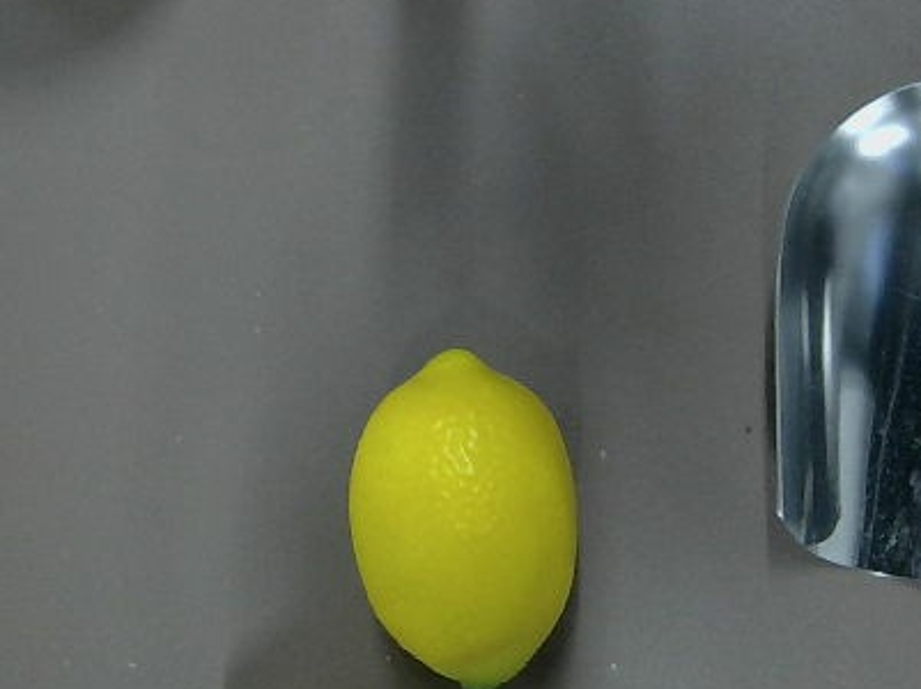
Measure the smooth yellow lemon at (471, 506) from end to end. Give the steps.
True span: about 7.5 cm
Edge pixels: (391, 635), (538, 399)
Apparent span = sqrt((538 - 391)^2 + (635 - 399)^2) = 278 px
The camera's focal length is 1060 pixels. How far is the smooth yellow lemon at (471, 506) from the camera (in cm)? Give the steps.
Depth = focal length * true span / apparent span = 1060 * 7.5 / 278 = 28.6 cm
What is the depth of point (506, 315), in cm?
34.7
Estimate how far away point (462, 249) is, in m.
0.35
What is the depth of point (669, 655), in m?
0.33
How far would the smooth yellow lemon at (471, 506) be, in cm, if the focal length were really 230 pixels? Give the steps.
Depth = focal length * true span / apparent span = 230 * 7.5 / 278 = 6.2 cm
